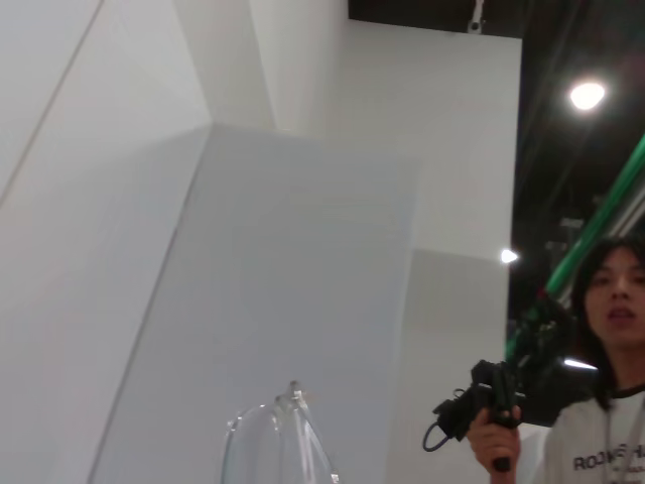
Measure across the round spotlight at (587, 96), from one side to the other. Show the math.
Physical span ≈ 14.8 cm
Edge pixels: (587, 83), (587, 109)
Span in the image = 109 − 83 = 26 px
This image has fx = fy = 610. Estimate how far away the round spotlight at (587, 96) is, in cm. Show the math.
Depth = focal length × physical span / span in the image = 610 × 14.8 / 26 = 347.2 cm
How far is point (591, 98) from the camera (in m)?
3.57
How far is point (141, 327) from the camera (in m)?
0.95
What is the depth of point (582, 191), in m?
4.26
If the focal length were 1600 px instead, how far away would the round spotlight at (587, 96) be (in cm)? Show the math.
Depth = focal length × physical span / span in the image = 1600 × 14.8 / 26 = 910.8 cm
